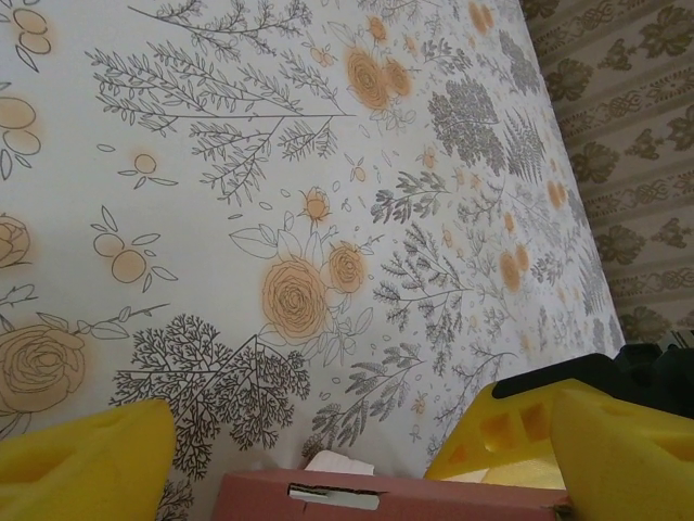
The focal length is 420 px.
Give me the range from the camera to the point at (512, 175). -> 0.459 metres
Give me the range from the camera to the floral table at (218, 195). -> 0.188 metres
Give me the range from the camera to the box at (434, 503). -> 0.094 metres
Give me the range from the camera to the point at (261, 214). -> 0.203 metres
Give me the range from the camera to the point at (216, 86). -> 0.200 metres
